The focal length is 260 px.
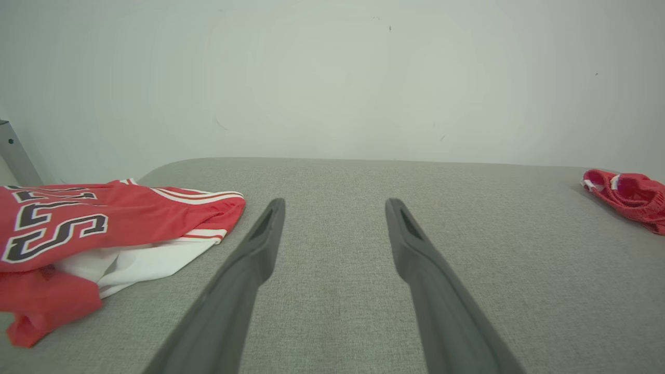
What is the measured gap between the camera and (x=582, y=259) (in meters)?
0.263

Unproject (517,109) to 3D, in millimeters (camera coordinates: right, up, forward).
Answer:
(475, 177, 636)

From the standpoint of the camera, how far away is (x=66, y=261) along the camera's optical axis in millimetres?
194

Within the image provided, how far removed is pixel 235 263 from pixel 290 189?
0.942ft

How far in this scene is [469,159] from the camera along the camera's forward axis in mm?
697

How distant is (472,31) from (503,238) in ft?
1.585

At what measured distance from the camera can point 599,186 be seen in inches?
14.83

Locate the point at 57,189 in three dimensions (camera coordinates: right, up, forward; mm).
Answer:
(-269, -11, 236)

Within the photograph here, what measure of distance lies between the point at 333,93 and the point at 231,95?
23.4cm

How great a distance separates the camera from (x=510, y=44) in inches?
22.05

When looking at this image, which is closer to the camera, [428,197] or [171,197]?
[171,197]

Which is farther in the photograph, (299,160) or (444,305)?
(299,160)

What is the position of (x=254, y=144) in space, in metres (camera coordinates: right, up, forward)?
(-0.194, 0.087, 0.640)

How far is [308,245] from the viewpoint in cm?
26.4

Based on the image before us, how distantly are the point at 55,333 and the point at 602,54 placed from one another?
3.466 ft

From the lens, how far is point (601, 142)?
69.6 centimetres

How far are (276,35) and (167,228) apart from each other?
0.448 metres

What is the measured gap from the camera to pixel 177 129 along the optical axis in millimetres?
610

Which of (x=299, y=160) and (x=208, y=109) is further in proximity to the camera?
(x=208, y=109)

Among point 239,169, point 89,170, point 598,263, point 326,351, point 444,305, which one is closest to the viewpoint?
point 444,305

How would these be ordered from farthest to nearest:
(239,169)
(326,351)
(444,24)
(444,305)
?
1. (444,24)
2. (239,169)
3. (326,351)
4. (444,305)

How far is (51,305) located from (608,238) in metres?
0.558

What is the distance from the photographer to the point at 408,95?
1.979 ft
